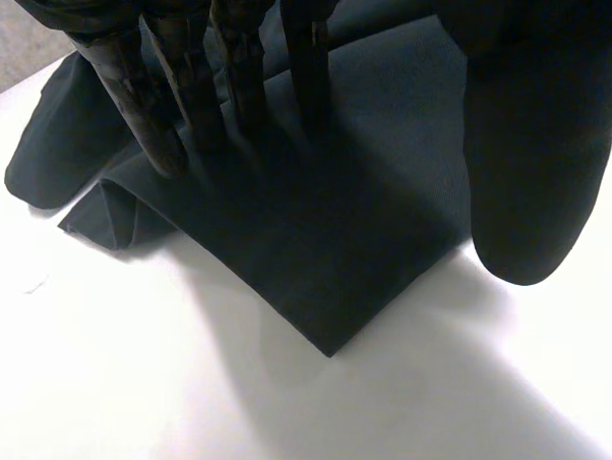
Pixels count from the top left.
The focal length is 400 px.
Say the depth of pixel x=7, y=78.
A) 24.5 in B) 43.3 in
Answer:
A
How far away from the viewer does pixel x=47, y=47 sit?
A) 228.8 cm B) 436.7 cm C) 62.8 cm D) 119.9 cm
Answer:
C
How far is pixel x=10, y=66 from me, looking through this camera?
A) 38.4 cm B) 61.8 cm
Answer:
B
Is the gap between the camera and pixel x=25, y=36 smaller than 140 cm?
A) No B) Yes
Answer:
B
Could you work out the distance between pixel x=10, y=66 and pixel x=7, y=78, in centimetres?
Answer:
1.9 cm
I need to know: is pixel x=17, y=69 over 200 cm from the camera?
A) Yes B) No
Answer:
B
